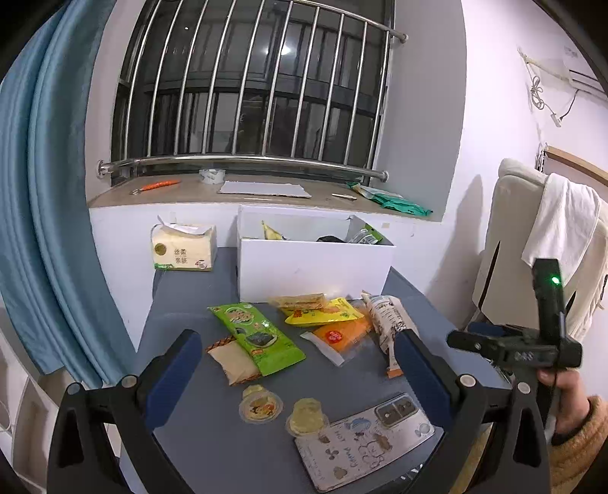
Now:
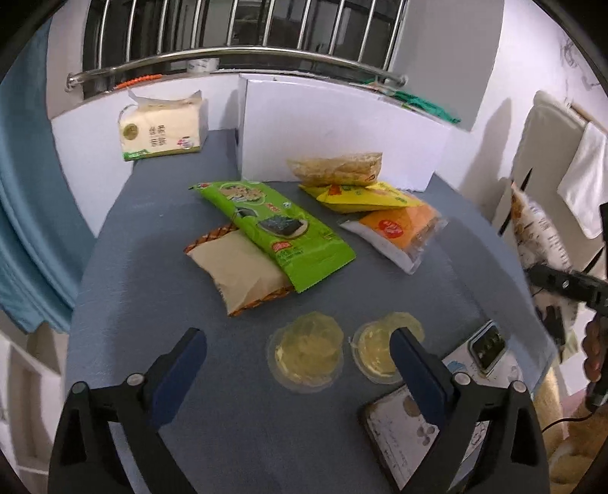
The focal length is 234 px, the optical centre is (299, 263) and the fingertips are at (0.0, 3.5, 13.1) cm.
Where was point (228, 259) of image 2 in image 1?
[230, 357]
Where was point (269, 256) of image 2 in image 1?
[251, 357]
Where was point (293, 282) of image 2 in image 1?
[261, 371]
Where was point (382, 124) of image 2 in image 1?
[336, 260]
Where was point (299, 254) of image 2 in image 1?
[266, 357]
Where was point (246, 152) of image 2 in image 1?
[242, 284]
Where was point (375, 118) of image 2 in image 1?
[329, 258]
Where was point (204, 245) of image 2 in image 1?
[217, 348]
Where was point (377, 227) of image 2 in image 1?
[324, 336]
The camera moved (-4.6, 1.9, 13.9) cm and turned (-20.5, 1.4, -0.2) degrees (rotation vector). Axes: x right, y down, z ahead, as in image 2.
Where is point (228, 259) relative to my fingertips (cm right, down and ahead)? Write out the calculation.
In image 1: (230, 357)
Lens distortion: too large to triangulate
Estimated depth ≈ 14.9 cm
Right of the camera = (x - centre x) * depth / focal length = (228 - 299) * 14.9 / 234 = -4.5 cm
Down from the camera = (y - centre y) * depth / focal length = (259 - 263) * 14.9 / 234 = -0.3 cm
Offset = (right, down, depth) - fingertips = (-4.5, -0.3, 14.9) - (0.0, 3.5, 13.1) = (-4.5, -3.8, 1.8) cm
Would closing now pinch that exact spot? no
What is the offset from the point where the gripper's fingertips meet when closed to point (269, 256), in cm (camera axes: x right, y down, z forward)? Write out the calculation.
In image 1: (251, 357)
Lens distortion: too large to triangulate
Estimated depth ≈ 15.2 cm
Right of the camera = (x - centre x) * depth / focal length = (269 - 299) * 15.2 / 234 = -1.9 cm
Down from the camera = (y - centre y) * depth / focal length = (256 - 263) * 15.2 / 234 = -0.5 cm
Offset = (right, down, depth) - fingertips = (-1.9, -0.5, 15.2) - (0.0, 3.5, 13.1) = (-1.9, -4.0, 2.1) cm
Would closing now pinch that exact spot? no
